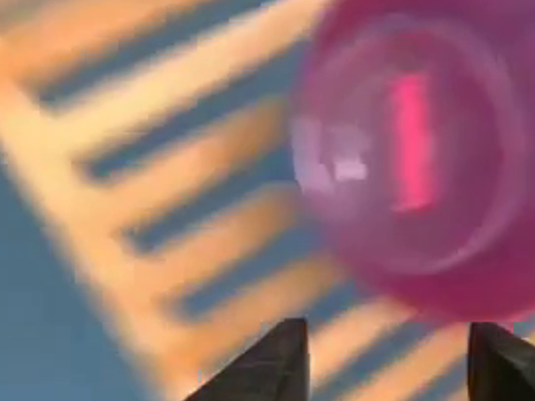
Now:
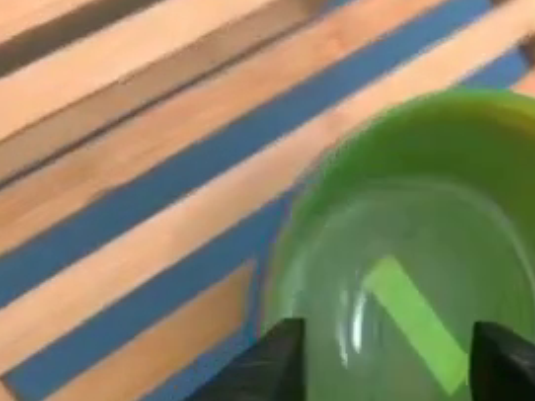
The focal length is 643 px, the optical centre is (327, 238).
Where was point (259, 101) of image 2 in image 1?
out of view
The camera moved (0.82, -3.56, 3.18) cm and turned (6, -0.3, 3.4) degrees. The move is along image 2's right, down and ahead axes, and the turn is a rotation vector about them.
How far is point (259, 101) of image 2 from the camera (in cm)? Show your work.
In image 1: out of view, so can't triangulate
Depth by eye ≈ 19.9 cm
